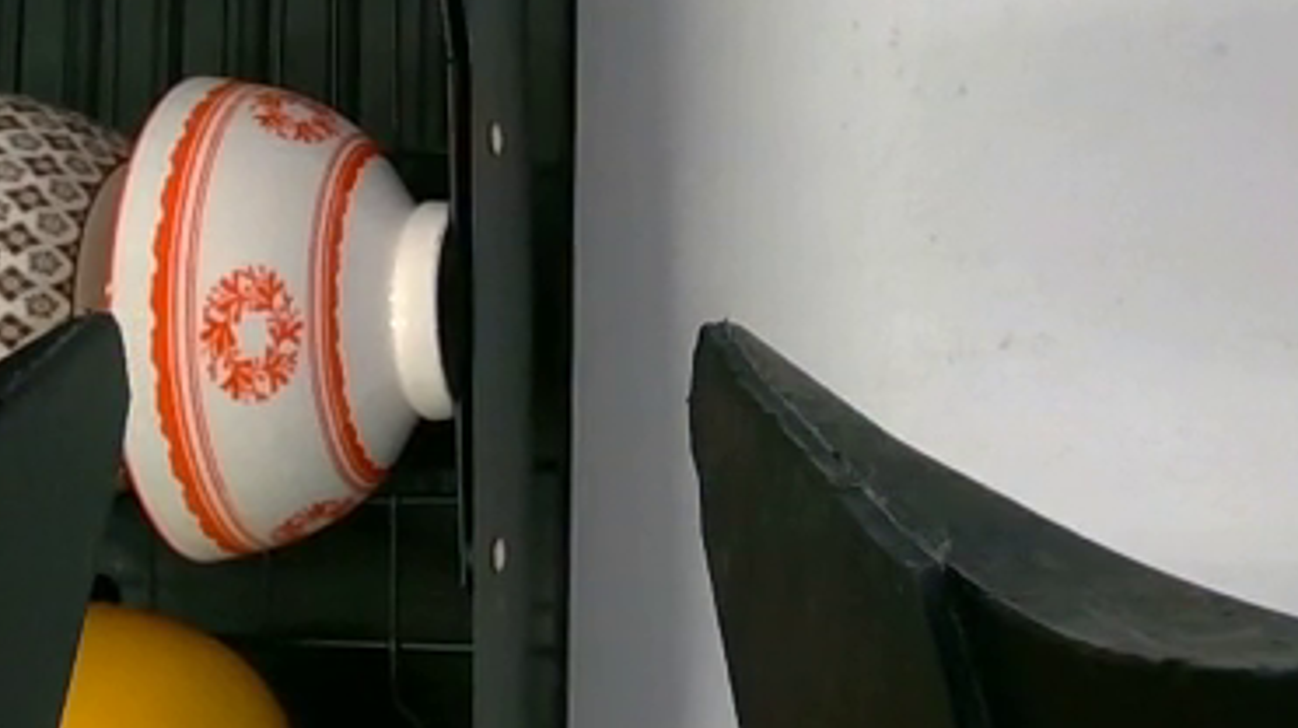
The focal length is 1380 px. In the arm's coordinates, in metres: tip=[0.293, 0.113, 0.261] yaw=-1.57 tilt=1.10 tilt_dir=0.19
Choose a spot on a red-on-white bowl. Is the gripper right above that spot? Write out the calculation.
Red-on-white bowl: at (274, 260)
Where the gripper would land: (754, 406)
Offset right in the picture: about -0.076 m
Offset up in the picture: about 0.027 m
Picture right, in the arm's axes = (cos(yaw), sin(yaw)) = (cos(-1.57), sin(-1.57)) = (0.001, -1.000)
Picture up, in the arm's axes = (-sin(yaw), cos(yaw)) = (1.000, 0.001)
Move = offset right * picture right + offset up * picture up = -0.076 * (0.001, -1.000) + 0.027 * (1.000, 0.001) = (0.027, 0.076) m
New position = tip + move = (0.293, 0.113) + (0.027, 0.076) = (0.320, 0.189) m
Distance to move = sqrt(0.027^2 + 0.076^2) = 0.081 m
Lined up (within 0.02 m)? 0.081 >= 0.02, so no
